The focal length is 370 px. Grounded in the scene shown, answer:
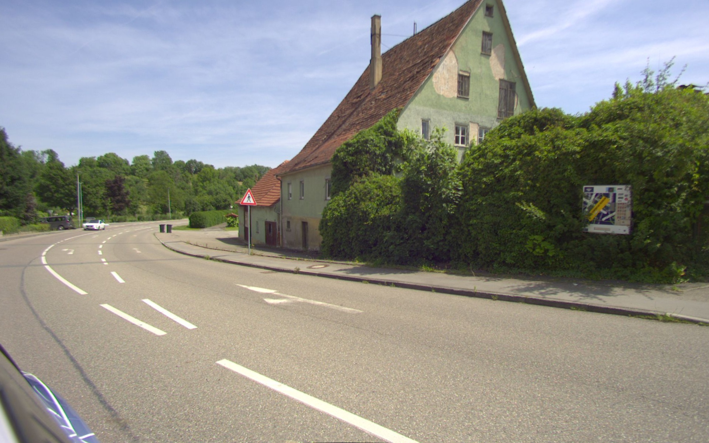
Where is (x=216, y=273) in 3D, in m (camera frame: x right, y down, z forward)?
(-4.51, 1.75, 12.55)

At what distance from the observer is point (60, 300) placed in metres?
7.67

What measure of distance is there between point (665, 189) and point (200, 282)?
11.1m

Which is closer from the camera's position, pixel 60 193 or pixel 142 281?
pixel 142 281

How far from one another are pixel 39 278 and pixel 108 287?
3.63 m

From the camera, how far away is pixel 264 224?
28.8 meters

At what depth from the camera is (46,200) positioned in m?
79.4

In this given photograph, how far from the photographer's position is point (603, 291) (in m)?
6.88

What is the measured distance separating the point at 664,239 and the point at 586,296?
2.07 m

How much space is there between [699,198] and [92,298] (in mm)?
12510

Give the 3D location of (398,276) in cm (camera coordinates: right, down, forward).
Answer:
(135, 149, 997)

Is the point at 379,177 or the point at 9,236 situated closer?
the point at 379,177

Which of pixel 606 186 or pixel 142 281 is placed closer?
pixel 606 186

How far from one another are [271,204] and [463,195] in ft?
61.8

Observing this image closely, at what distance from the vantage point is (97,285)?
9800mm

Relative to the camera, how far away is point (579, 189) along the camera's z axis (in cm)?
874

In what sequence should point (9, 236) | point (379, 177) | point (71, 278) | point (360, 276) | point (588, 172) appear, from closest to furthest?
1. point (588, 172)
2. point (360, 276)
3. point (71, 278)
4. point (379, 177)
5. point (9, 236)

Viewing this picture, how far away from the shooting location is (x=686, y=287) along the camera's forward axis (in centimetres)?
669

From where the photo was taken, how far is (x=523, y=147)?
9.56 m

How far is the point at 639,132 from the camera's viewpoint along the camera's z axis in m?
7.79

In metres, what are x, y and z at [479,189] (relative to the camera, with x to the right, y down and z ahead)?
(3.57, -0.82, 10.09)

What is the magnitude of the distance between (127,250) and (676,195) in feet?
88.2

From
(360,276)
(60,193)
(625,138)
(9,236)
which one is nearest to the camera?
(625,138)
